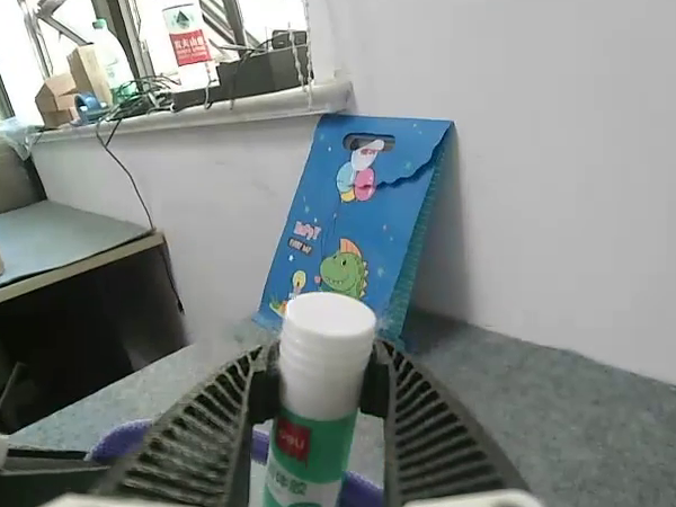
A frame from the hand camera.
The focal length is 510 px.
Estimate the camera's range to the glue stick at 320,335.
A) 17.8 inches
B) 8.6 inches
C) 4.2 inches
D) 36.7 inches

C) 4.2 inches

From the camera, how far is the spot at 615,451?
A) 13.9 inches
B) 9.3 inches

A) 13.9 inches

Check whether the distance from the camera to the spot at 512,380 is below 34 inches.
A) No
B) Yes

B) Yes

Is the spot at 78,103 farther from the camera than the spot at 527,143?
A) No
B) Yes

B) Yes

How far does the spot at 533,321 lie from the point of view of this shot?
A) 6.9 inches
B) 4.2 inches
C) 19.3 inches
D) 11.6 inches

C) 19.3 inches

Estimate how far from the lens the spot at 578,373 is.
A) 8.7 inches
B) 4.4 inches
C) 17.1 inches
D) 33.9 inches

C) 17.1 inches

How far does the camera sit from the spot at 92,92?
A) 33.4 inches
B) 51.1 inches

B) 51.1 inches

